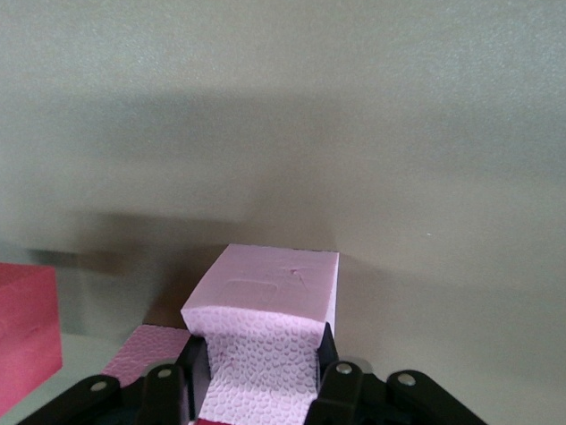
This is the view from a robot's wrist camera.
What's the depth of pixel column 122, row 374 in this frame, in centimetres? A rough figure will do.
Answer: 17
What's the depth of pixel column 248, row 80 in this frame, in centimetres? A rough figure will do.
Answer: 16
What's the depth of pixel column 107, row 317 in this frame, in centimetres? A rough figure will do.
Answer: 22
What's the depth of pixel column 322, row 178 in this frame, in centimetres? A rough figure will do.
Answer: 17
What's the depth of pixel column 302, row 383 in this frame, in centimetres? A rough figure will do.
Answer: 14
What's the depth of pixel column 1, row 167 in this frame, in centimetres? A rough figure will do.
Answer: 20
